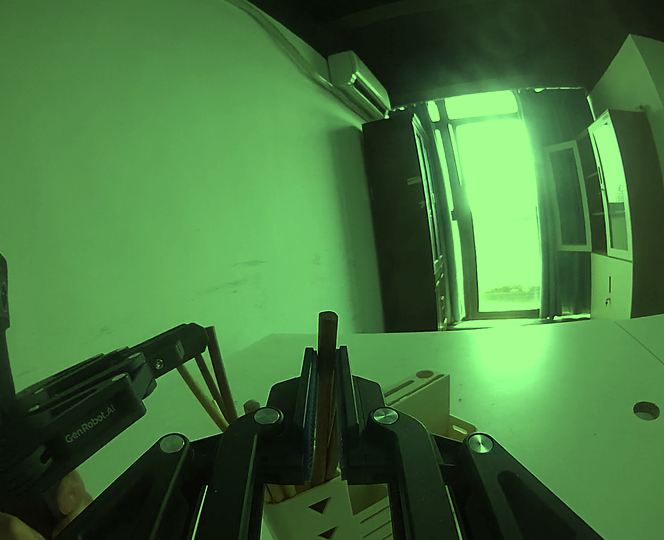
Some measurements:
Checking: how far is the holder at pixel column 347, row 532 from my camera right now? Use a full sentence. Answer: From the lens, the holder at pixel column 347, row 532 is about 0.14 m away.
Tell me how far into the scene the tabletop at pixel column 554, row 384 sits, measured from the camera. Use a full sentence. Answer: The z-distance from the camera to the tabletop at pixel column 554, row 384 is 0.43 m.
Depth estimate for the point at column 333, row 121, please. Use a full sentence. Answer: In this image, the depth of the point at column 333, row 121 is roughly 1.82 m.
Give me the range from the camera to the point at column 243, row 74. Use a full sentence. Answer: The z-distance from the camera to the point at column 243, row 74 is 1.06 m.
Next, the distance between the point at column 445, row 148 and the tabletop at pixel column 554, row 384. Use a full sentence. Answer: The Euclidean distance from the point at column 445, row 148 to the tabletop at pixel column 554, row 384 measures 3.06 m.
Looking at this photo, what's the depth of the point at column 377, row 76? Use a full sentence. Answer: The point at column 377, row 76 lies at roughly 2.47 m from the camera.
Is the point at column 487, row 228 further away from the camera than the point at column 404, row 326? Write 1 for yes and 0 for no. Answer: 1
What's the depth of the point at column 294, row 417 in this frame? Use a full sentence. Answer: The camera is separated from the point at column 294, row 417 by 0.08 m.
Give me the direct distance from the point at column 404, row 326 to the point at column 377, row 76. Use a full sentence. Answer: The segment joining the point at column 404, row 326 and the point at column 377, row 76 has a length of 2.32 m.
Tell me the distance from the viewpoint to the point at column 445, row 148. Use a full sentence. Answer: In camera coordinates, the point at column 445, row 148 has a depth of 2.95 m.
